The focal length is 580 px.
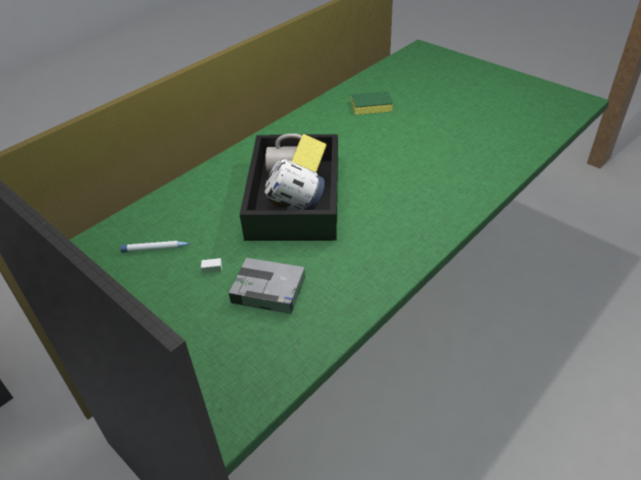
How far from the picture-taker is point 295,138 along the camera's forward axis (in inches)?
55.46

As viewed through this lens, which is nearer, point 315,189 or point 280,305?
point 280,305

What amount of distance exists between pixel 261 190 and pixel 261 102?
1.441 feet

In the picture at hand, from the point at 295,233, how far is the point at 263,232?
0.070m

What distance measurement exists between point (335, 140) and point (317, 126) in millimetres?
204

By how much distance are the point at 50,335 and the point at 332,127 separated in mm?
865

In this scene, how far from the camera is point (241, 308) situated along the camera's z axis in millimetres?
1114

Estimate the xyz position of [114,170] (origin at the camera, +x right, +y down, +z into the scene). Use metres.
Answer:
(-0.509, -0.171, 1.428)

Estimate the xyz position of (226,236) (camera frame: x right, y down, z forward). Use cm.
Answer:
(-20.4, -0.7, 126.5)

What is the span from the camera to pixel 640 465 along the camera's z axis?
1600 millimetres

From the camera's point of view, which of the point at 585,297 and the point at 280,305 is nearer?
the point at 280,305

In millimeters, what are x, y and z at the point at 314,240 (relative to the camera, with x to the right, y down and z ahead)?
(-14, 1, 1245)

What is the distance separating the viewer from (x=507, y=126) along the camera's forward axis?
154.0cm

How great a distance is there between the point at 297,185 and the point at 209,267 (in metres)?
0.245

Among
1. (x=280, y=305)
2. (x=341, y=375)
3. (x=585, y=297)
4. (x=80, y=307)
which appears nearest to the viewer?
(x=80, y=307)

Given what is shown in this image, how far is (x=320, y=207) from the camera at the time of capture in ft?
4.331

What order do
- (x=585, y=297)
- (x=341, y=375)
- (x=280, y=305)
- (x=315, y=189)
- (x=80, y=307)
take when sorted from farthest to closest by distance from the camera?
(x=585, y=297) → (x=341, y=375) → (x=315, y=189) → (x=280, y=305) → (x=80, y=307)

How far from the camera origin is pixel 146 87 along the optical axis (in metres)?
1.398

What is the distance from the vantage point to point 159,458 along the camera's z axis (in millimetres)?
1145

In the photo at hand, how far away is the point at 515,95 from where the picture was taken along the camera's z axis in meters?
1.659

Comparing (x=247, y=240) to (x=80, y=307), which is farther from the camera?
(x=247, y=240)

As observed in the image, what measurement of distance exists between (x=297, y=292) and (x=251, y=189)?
0.922 ft

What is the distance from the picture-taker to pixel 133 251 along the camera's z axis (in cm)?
123.4
